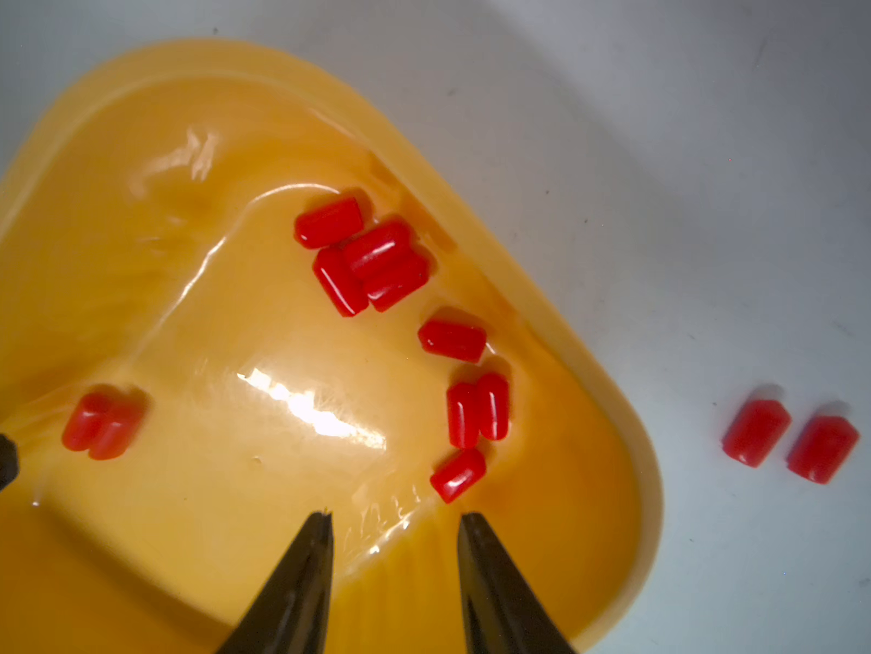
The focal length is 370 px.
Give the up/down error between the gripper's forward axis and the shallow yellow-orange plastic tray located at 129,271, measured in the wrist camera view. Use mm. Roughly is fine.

up 48 mm

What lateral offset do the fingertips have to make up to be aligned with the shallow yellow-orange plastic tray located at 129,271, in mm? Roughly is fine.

left 87 mm

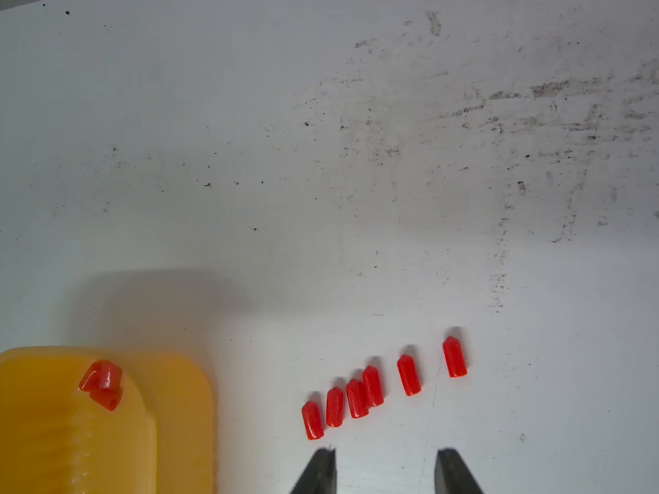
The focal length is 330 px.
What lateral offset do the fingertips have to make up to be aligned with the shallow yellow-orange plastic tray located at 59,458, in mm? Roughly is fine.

left 269 mm

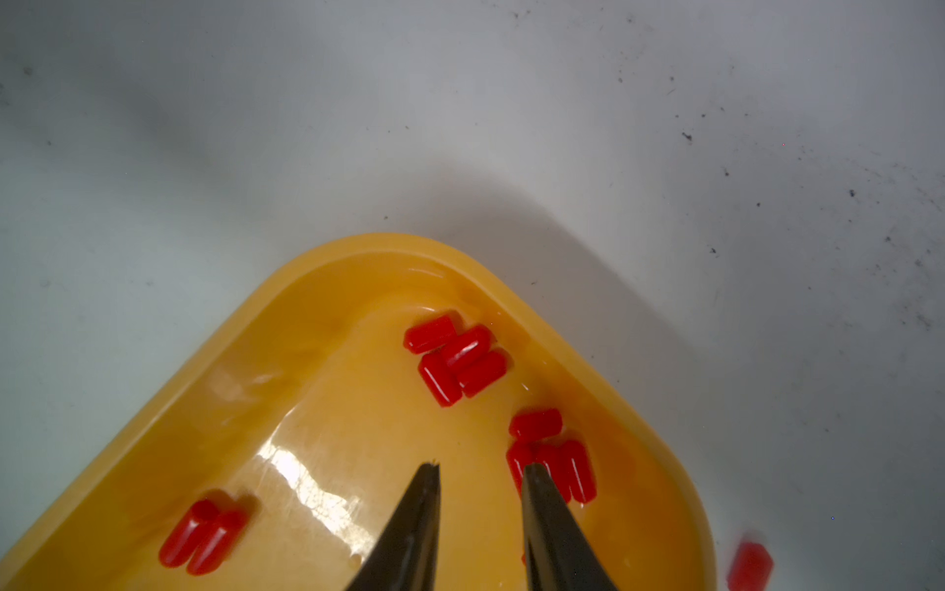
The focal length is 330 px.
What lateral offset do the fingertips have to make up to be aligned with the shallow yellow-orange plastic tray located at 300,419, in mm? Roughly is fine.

left 79 mm

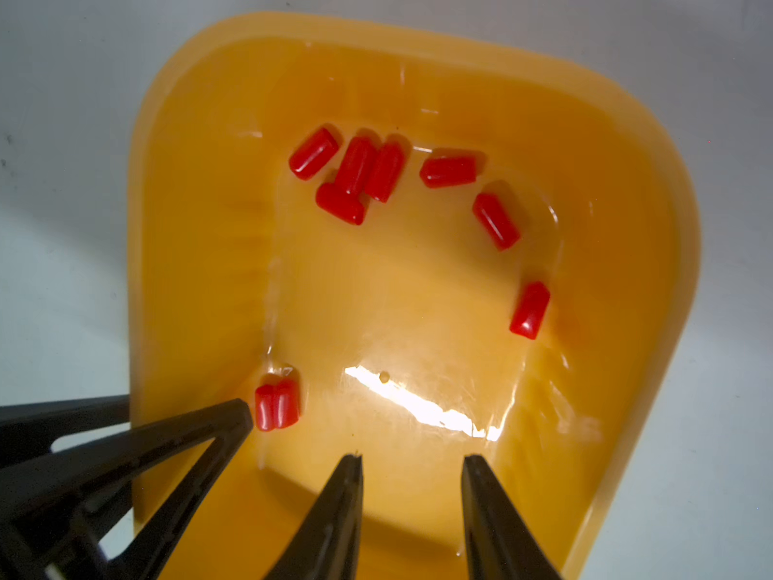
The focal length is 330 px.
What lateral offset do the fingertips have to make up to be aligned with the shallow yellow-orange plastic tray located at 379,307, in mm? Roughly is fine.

left 13 mm

